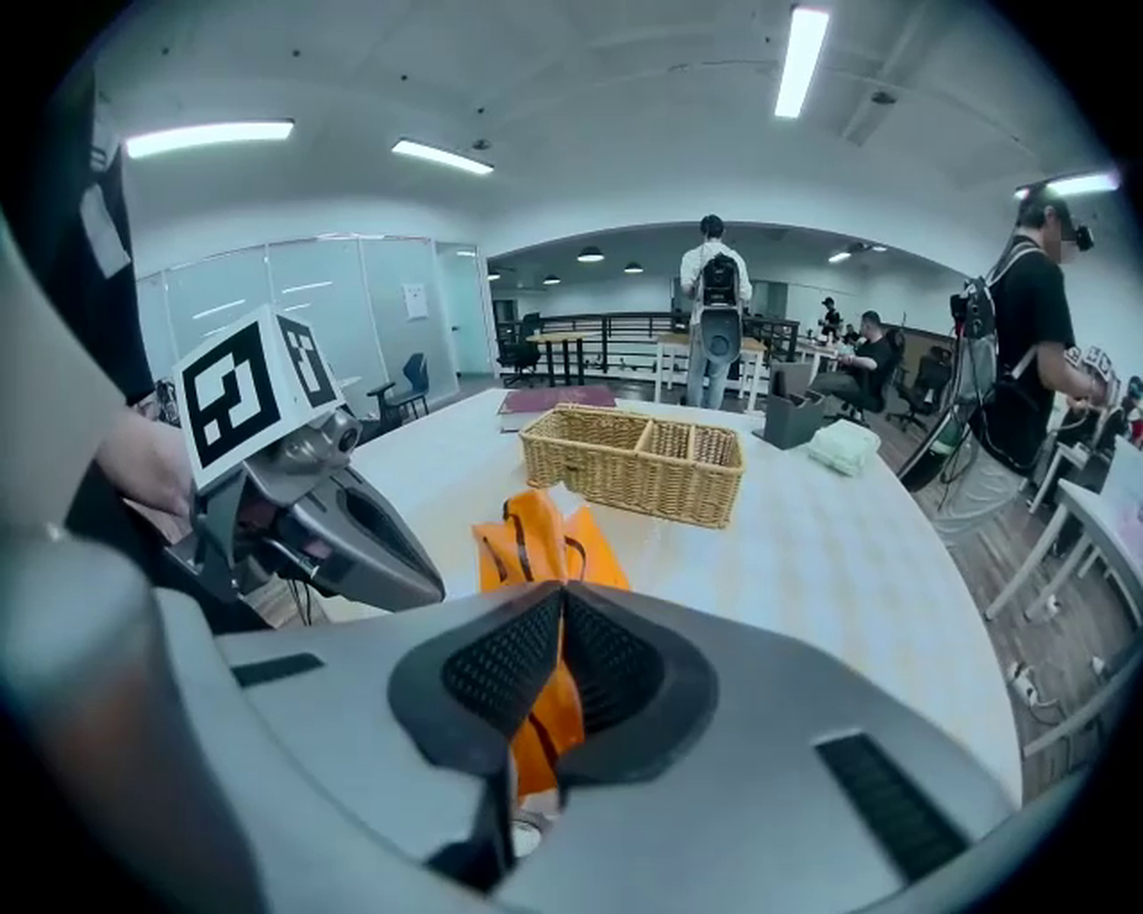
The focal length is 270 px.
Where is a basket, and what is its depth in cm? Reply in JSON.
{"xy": [675, 472], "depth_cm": 30.5}
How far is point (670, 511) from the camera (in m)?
0.331
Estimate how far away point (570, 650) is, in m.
0.097
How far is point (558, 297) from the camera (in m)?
4.777
